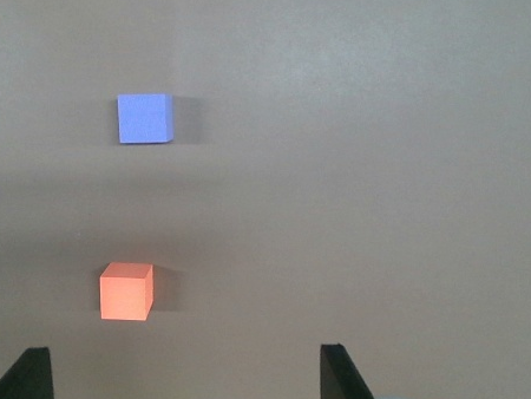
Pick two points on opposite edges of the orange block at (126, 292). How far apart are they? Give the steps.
Physical span ≈ 7.7 cm
Opposite edges: (126, 263), (126, 319)
Span in pixels = 319 - 263 = 56 px
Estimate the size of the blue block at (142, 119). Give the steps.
Physical span ≈ 6.6 cm
Opposite edges: (119, 119), (172, 119)
Span in pixels = 172 - 119 = 53 px
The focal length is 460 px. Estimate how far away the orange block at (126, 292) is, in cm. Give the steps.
Distance from the camera = focal length · physical span / span in pixels = 460 · 7.7 / 56 = 63.2 cm
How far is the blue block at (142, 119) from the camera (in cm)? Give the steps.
Distance from the camera = focal length · physical span / span in pixels = 460 · 6.6 / 53 = 57.3 cm
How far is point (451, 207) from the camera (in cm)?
62.9
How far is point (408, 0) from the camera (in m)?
0.58
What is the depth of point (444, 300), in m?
0.65
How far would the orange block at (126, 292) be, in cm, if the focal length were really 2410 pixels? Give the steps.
Distance from the camera = focal length · physical span / span in pixels = 2410 · 7.7 / 56 = 331.4 cm
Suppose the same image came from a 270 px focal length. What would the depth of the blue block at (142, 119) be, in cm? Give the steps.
Distance from the camera = focal length · physical span / span in pixels = 270 · 6.6 / 53 = 33.6 cm
